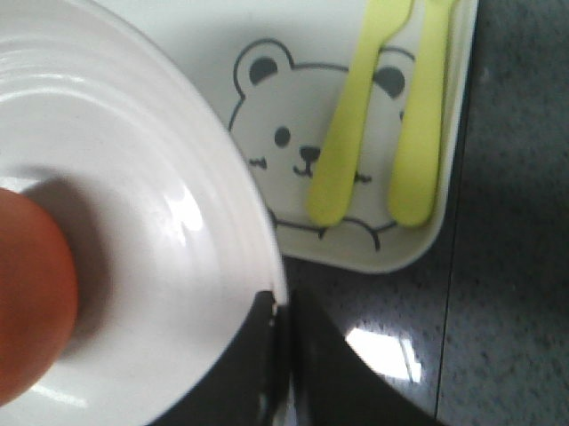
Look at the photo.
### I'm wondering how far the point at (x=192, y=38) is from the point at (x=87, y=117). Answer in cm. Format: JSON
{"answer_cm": 15.0}

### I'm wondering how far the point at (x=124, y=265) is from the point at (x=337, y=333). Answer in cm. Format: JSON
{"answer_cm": 8.3}

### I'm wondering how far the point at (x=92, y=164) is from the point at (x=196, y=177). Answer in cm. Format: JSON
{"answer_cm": 3.7}

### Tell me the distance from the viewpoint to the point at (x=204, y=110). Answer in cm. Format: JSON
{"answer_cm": 11.5}

